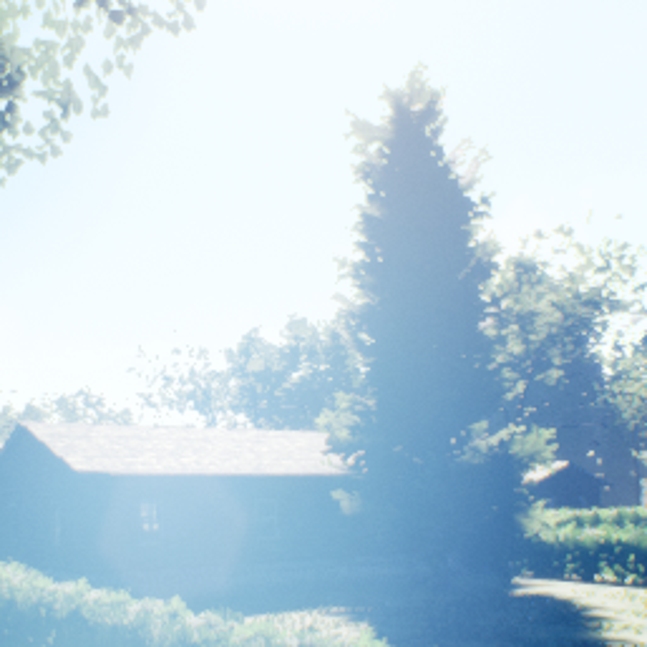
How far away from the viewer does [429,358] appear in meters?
31.9

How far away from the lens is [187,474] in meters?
27.6

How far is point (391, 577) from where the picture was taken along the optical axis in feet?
112

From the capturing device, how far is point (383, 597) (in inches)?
1126

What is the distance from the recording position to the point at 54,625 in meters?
14.6

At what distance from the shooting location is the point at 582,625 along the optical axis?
72.7ft

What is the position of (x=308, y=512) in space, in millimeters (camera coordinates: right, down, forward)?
(-783, 7630, 32066)

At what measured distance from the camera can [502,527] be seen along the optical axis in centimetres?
3166

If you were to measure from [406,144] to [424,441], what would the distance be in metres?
12.1

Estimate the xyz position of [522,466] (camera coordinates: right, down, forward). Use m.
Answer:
(6.94, 5.30, 30.26)

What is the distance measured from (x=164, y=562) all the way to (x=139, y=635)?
54.8 feet

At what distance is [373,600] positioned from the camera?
2788cm

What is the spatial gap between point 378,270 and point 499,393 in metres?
6.37

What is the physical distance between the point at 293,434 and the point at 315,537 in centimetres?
680

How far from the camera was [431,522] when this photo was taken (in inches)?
1140

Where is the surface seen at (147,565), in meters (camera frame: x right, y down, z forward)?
(-6.29, 8.55, 27.28)

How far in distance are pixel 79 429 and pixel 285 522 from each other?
29.5ft

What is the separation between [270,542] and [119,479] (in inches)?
268
